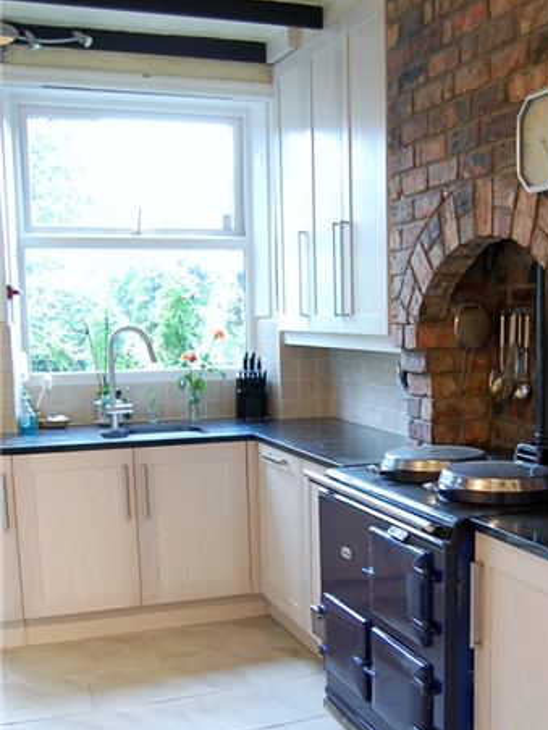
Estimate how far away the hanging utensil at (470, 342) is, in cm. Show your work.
Opposite edges: (460, 307), (466, 388)
True span ≈ 27.1 cm
Span in the image = √((466 − 460)² + (388 − 307)²) = 81 px
Focal length ≈ 1010 px
Distance from the camera = focal length × true span ÷ span in the image = 1010 × 27.1 ÷ 81 = 337.9 cm
